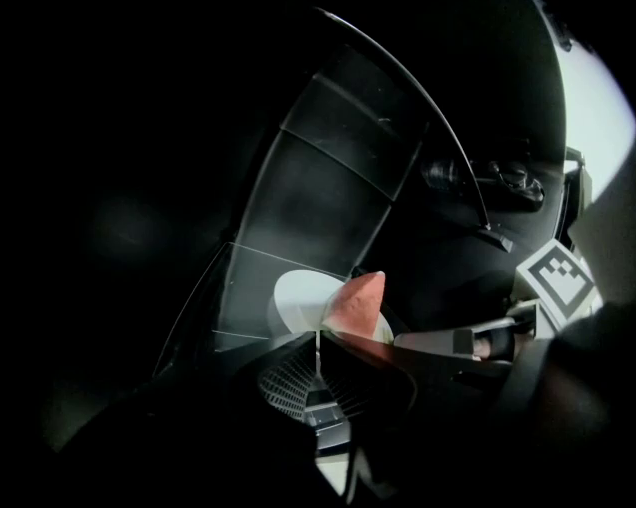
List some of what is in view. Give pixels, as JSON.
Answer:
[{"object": "red watermelon wedge", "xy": [357, 301]}, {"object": "clear glass shelf", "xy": [234, 288]}, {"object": "white plate", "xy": [295, 299]}]

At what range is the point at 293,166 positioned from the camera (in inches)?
9.39

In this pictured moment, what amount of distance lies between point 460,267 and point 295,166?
0.323 meters

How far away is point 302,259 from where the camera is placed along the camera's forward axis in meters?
0.319

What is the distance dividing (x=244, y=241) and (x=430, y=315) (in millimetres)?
359

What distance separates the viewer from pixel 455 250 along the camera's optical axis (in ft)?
0.664

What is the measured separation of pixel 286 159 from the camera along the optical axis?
23.1 cm

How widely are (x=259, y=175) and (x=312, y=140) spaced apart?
4.31 inches

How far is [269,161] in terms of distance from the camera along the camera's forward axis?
22.3 centimetres

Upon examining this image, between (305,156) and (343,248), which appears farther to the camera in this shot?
(343,248)

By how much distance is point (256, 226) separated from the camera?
0.264 meters

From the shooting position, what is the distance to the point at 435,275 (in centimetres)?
22.7

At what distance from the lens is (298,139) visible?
221 mm

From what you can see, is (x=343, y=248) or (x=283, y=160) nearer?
(x=283, y=160)

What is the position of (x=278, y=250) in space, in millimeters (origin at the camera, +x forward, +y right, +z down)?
(296, -79, -7)

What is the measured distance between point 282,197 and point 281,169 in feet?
0.159

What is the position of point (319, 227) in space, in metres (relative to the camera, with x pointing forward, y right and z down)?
(0.300, 0.003, -0.053)
